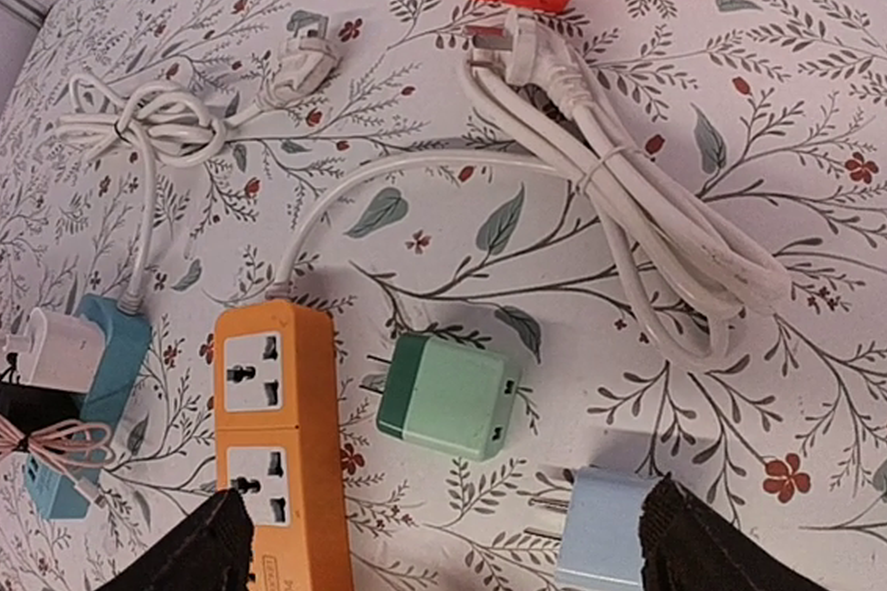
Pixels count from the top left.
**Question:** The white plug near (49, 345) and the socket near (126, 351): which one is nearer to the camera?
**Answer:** the white plug

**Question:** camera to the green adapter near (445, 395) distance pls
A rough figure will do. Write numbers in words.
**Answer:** nineteen centimetres

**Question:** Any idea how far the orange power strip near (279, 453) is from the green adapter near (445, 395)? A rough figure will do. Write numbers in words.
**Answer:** eight centimetres

